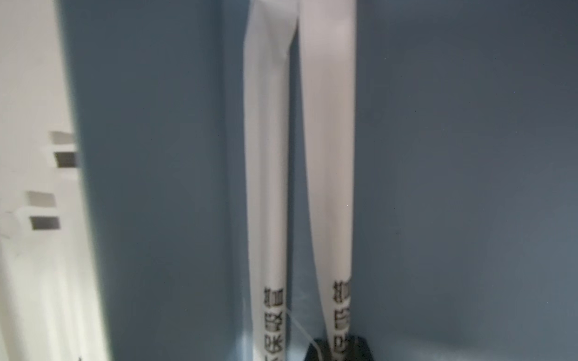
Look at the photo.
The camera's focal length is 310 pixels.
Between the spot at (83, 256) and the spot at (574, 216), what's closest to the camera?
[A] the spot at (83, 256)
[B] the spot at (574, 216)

[B]

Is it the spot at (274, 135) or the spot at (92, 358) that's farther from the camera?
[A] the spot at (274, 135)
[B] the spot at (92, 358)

[B]

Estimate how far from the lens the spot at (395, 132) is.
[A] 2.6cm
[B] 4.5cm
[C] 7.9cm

[C]

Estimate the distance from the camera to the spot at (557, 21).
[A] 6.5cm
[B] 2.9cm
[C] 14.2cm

[A]

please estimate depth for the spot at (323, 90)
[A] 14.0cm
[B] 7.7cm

[B]

